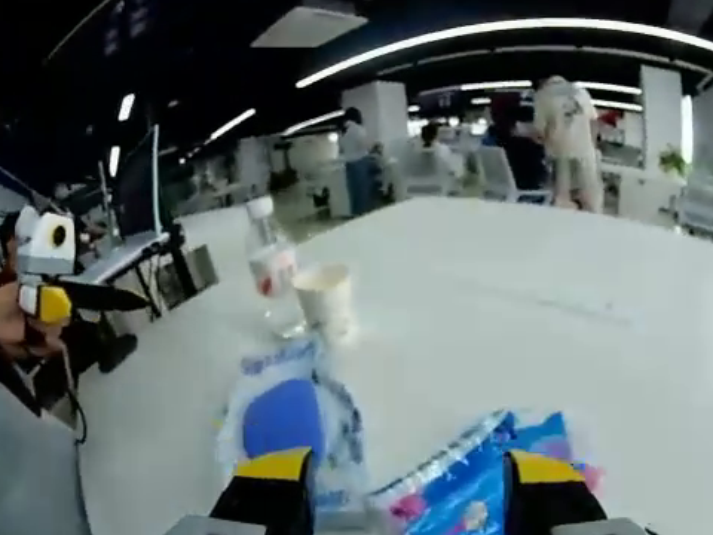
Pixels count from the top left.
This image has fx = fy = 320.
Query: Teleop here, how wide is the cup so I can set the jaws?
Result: around 5.5 centimetres
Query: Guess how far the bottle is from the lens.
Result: around 33.2 centimetres
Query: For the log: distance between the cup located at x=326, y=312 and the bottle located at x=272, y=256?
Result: around 9.3 centimetres
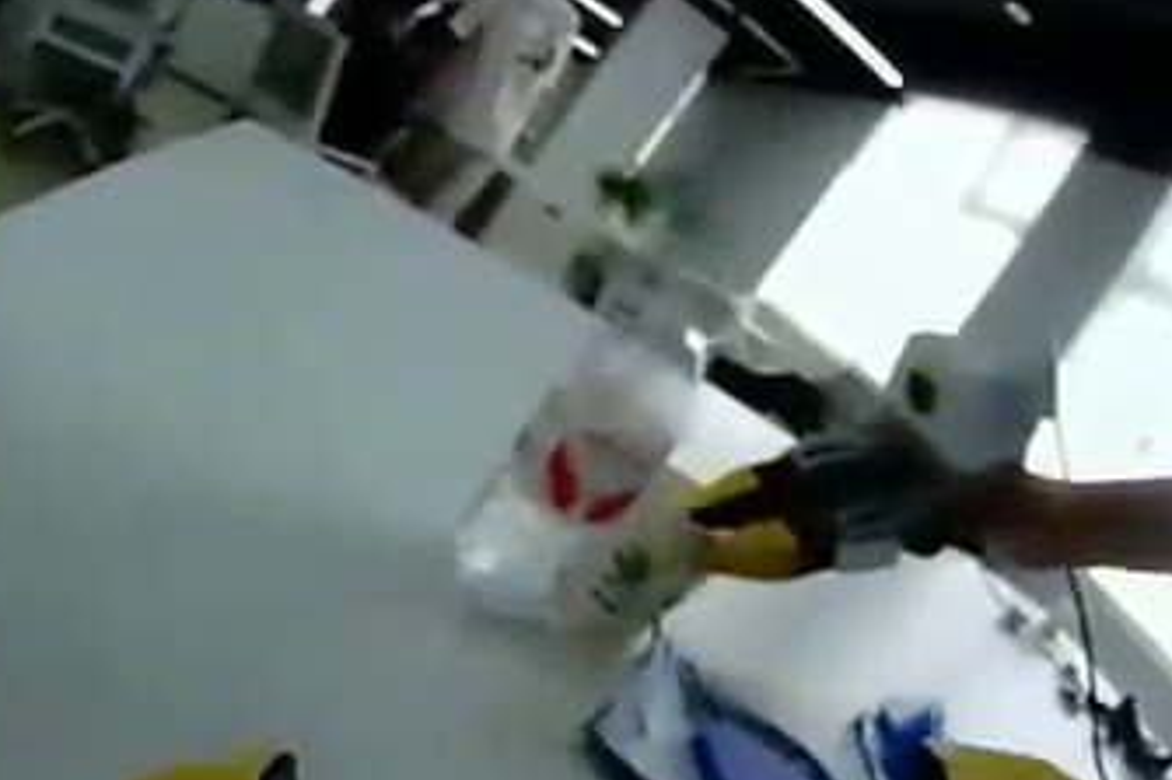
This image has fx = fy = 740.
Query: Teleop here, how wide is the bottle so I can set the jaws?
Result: around 6.1 centimetres
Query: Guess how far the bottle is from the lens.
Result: around 30.6 centimetres
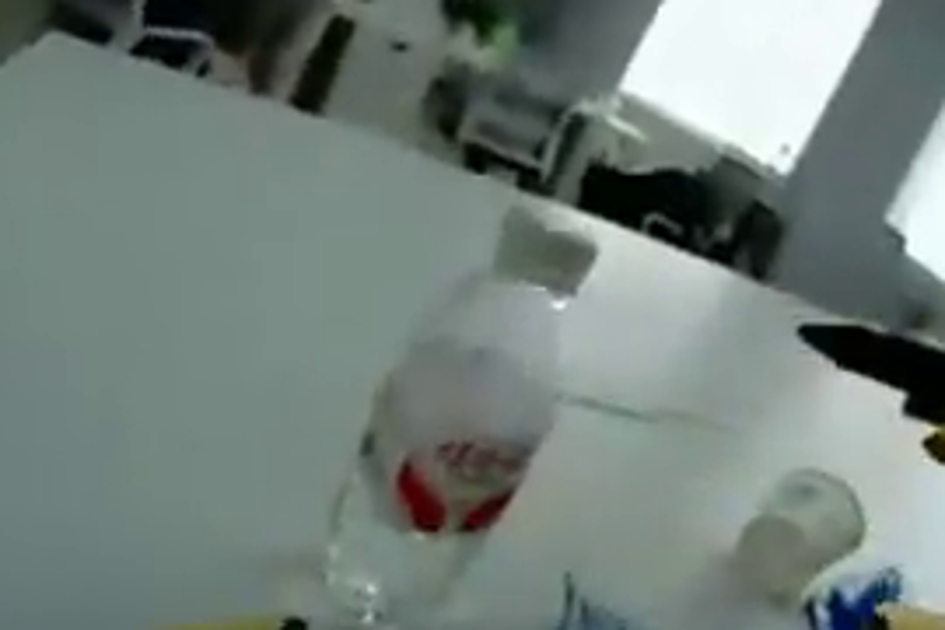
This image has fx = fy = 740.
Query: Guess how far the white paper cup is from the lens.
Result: around 42.4 centimetres
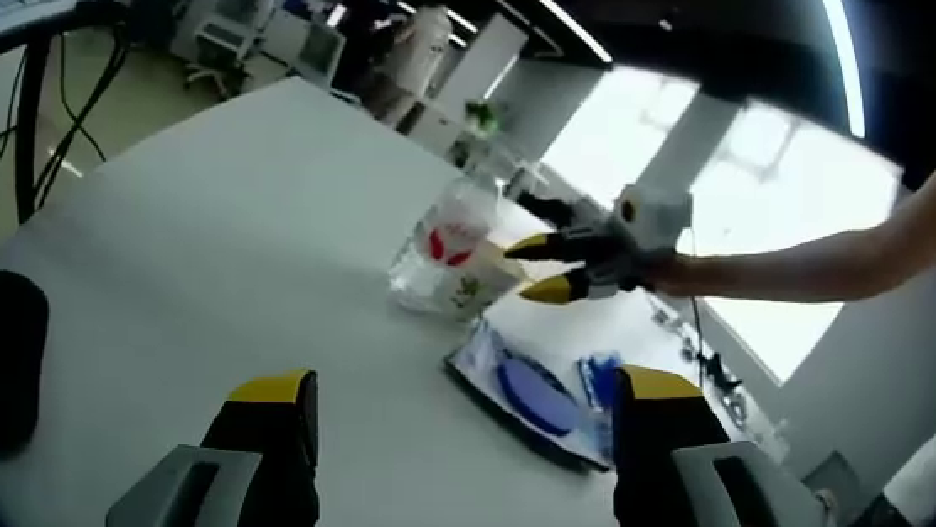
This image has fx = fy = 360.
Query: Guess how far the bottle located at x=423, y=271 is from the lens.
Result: around 33.8 centimetres
